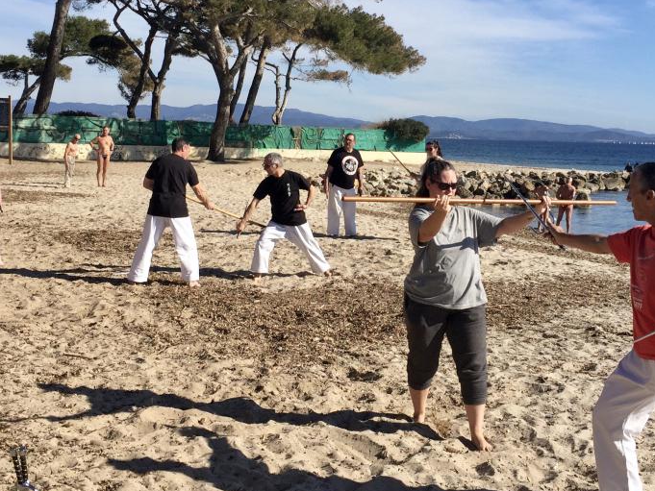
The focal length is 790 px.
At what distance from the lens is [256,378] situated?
6.52 metres

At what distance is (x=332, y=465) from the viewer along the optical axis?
4.98 meters

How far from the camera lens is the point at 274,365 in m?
6.87

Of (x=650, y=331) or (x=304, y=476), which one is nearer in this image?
(x=650, y=331)

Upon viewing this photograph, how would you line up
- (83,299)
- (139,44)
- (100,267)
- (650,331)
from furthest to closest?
(139,44) → (100,267) → (83,299) → (650,331)

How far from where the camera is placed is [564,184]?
16222 millimetres

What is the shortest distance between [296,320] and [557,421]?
3.32 m

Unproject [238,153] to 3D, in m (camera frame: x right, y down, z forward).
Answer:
(-4.44, -4.63, 39.14)

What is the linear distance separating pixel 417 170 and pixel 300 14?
10.0m

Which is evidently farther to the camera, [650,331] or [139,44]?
[139,44]

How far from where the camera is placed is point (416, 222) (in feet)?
15.7

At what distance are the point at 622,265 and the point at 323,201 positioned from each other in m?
9.50

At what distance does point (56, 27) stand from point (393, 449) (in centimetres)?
2995

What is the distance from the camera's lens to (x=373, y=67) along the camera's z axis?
3870 cm

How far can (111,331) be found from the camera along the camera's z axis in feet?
25.1

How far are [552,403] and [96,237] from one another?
8725mm

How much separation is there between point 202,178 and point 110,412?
21626mm

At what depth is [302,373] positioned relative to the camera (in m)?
6.71

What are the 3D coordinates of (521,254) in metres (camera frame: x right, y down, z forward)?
(3.45, 0.15, 13.87)

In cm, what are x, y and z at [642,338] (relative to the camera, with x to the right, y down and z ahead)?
(157, 46, 389)

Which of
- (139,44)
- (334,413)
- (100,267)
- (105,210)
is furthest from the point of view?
(139,44)

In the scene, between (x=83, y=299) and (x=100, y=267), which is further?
(x=100, y=267)

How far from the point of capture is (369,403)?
6060 millimetres
